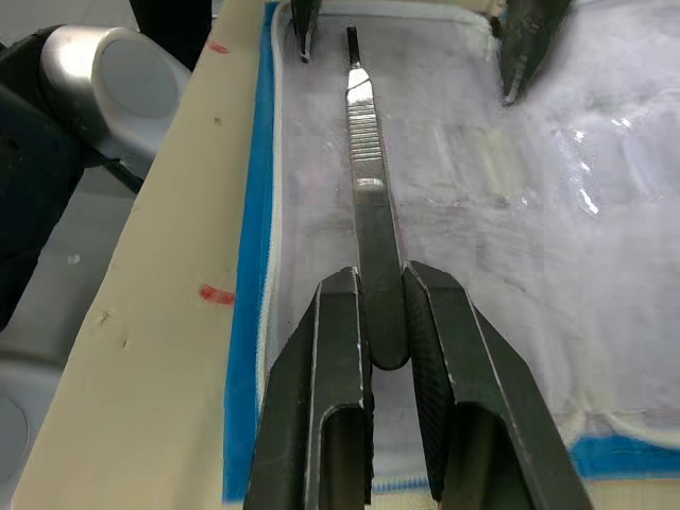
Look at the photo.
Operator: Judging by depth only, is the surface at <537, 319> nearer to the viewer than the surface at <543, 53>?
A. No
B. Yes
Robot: B. Yes
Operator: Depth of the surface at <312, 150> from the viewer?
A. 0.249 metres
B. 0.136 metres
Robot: B. 0.136 metres
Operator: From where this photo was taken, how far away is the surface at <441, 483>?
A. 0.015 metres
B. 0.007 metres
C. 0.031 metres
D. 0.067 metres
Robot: D. 0.067 metres
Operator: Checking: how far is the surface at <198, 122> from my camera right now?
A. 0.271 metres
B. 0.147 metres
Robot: B. 0.147 metres
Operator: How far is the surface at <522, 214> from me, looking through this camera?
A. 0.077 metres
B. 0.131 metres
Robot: B. 0.131 metres
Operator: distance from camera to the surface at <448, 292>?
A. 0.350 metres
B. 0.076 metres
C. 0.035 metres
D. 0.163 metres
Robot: B. 0.076 metres
